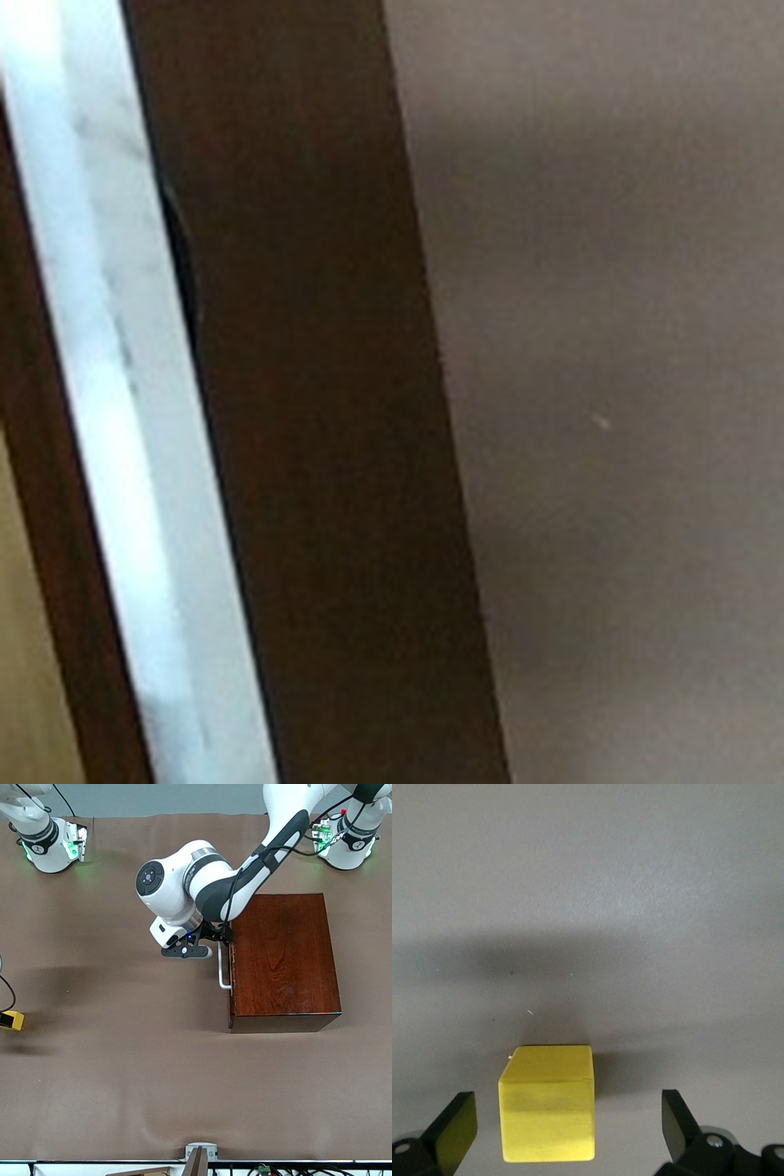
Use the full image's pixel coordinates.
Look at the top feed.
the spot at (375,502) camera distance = 0.274 meters.
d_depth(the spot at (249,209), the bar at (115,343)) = 0.084 meters.
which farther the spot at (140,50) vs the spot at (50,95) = The spot at (140,50).
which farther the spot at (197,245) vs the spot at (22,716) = The spot at (197,245).
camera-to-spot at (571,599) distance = 0.315 meters.
